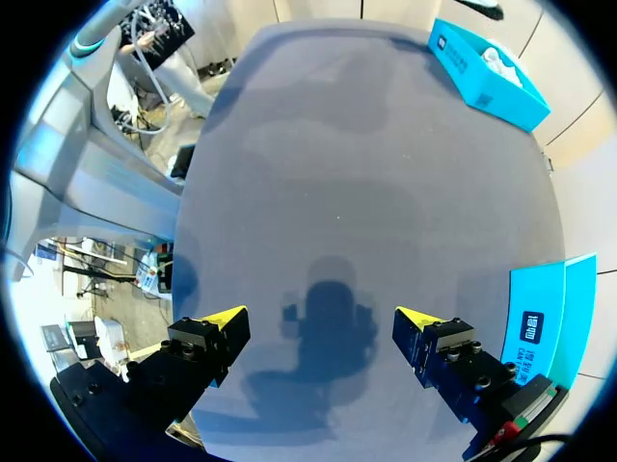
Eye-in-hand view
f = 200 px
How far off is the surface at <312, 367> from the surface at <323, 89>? Approximately 0.526 m
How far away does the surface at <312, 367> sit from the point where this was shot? Approximately 0.262 m
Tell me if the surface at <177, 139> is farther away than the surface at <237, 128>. Yes
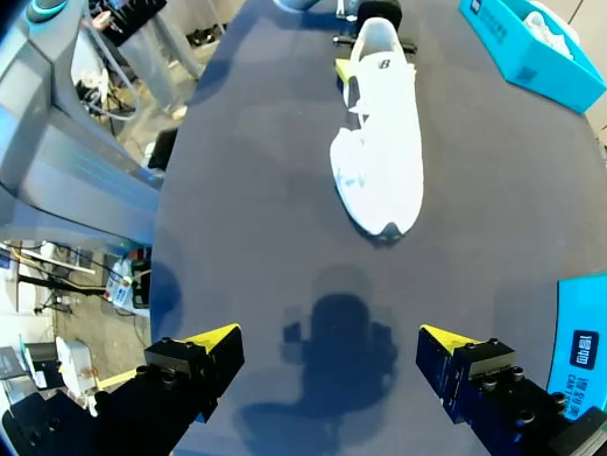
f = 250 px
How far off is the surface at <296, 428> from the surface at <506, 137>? Approximately 0.550 m
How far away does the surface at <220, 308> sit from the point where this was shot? Approximately 0.300 m
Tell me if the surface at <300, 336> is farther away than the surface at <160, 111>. No
